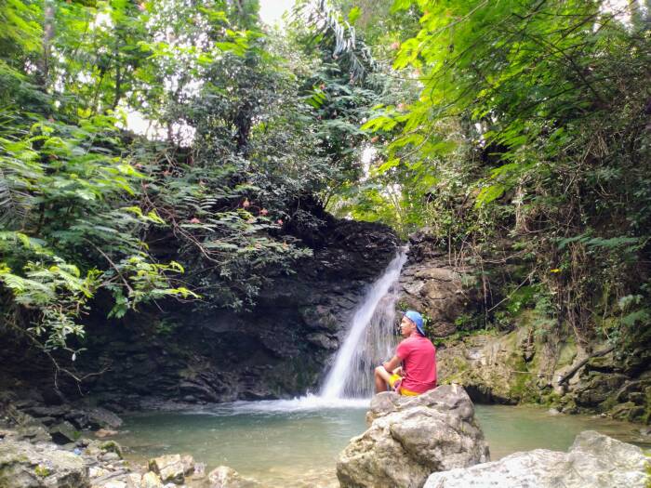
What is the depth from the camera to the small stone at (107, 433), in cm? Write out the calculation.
Opposite edges: (94, 433), (117, 433)
Physical span parallel to the image plane: about 36.5 cm
Span in the image = 117 - 94 = 23 px
Focal length: about 460 px
Distance = focal length * physical span / span in the image = 460 * 36.5 / 23 = 730.0 cm
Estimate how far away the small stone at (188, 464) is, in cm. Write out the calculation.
Opposite edges: (186, 454), (189, 475)
Physical span parallel to the image plane: about 23.5 cm
Span in the image = sqrt((189 - 186)^2 + (475 - 454)^2) = 21 px
Distance = focal length * physical span / span in the image = 460 * 23.5 / 21 = 514.8 cm
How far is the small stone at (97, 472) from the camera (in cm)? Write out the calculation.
Opposite edges: (89, 475), (108, 470)
Physical span parallel to the image plane: about 20.2 cm
Span in the image = sqrt((108 - 89)^2 + (475 - 470)^2) = 20 px
Distance = focal length * physical span / span in the image = 460 * 20.2 / 20 = 464.6 cm
